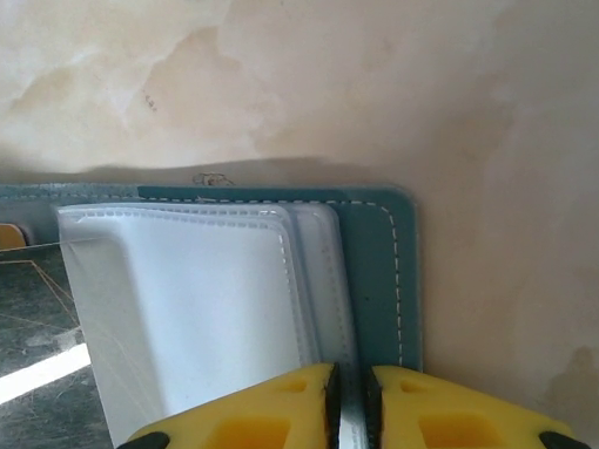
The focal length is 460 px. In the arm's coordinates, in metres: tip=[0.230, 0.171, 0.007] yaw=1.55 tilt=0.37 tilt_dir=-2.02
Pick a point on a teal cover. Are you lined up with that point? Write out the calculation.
Teal cover: pixel (383, 263)
Spot straight below the gripper: (356, 383)
Gap right in the picture ≈ 0.005 m
Gap up in the picture ≈ 0.027 m
Picture right, in the arm's axes = (cos(yaw), sin(yaw)) = (cos(1.55), sin(1.55)) = (0.021, 1.000)
Picture up, in the arm's axes = (-sin(yaw), cos(yaw)) = (-1.000, 0.021)
Move = gap right × picture right + gap up × picture up = 0.005 × (0.021, 1.000) + 0.027 × (-1.000, 0.021) = (-0.027, 0.006) m
Target = tip + move = (0.230, 0.171) + (-0.027, 0.006) = (0.203, 0.177) m
Length of the move = √((-0.027)² + 0.006²) = 0.028 m
Lined up (within 0.02 m)? 0.028 ≥ 0.02, so no
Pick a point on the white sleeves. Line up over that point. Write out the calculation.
White sleeves: pixel (189, 298)
Spot straight below the gripper: (356, 383)
Gap right in the picture ≈ -0.035 m
Gap up in the picture ≈ 0.016 m
Picture right, in the arm's axes = (cos(yaw), sin(yaw)) = (cos(1.55), sin(1.55)) = (0.021, 1.000)
Picture up, in the arm's axes = (-sin(yaw), cos(yaw)) = (-1.000, 0.021)
Move = gap right × picture right + gap up × picture up = -0.035 × (0.021, 1.000) + 0.016 × (-1.000, 0.021) = (-0.017, -0.035) m
Target = tip + move = (0.230, 0.171) + (-0.017, -0.035) = (0.213, 0.136) m
Length of the move = √((-0.017)² + (-0.035)²) = 0.039 m
Lined up already (within 0.02 m)? 0.039 ≥ 0.02, so no
